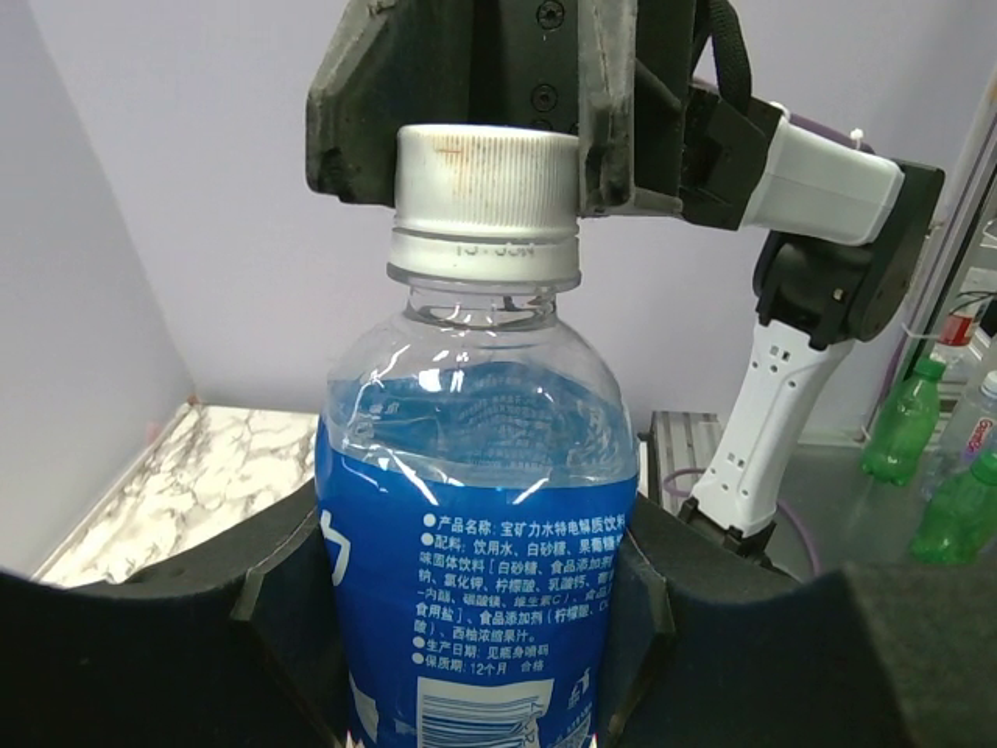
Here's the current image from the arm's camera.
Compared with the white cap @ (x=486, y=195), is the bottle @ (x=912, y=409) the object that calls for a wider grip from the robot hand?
yes

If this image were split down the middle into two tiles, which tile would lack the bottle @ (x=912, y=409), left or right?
left

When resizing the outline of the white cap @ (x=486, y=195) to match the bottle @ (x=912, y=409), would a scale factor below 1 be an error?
yes

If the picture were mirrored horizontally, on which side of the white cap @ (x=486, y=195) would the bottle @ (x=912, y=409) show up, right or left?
left

